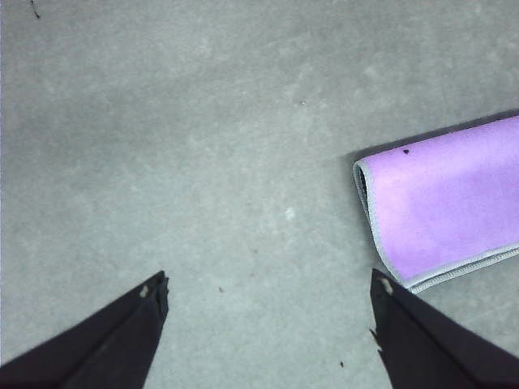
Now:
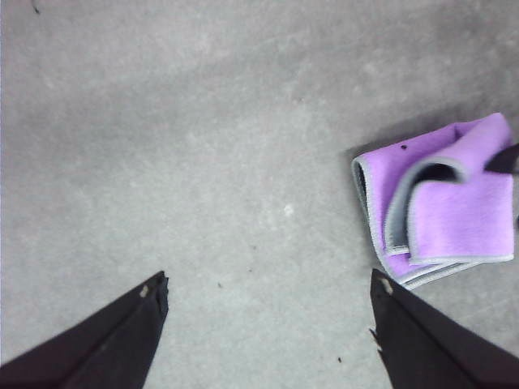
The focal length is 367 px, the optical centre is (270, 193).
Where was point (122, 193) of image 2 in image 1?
[122, 197]
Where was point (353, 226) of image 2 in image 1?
[355, 230]
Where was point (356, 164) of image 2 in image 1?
[357, 167]
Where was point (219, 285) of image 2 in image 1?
[220, 290]
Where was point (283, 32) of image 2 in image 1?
[283, 35]
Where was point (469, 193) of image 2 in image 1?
[471, 196]
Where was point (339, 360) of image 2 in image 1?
[341, 364]
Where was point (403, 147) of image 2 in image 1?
[405, 151]
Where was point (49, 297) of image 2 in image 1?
[49, 302]
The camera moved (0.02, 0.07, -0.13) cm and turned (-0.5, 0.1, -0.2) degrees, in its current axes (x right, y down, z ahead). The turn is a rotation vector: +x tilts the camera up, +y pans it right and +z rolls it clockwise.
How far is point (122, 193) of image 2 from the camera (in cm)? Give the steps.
In image 1: (122, 197)
Lens distortion: small
Corrected for the turn = (122, 197) rotated by (0.5, -0.1, 0.2) degrees = (121, 193)
Parallax in x = 121 − 122 = -1 px, too small to triangulate
Depth ≈ 30.0 cm
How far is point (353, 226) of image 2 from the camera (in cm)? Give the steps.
In image 1: (355, 230)
Lens distortion: small
Corrected for the turn = (355, 230) rotated by (0.5, -0.1, 0.2) degrees = (354, 227)
Parallax in x = 354 − 353 = 1 px, too small to triangulate
Depth ≈ 33.0 cm
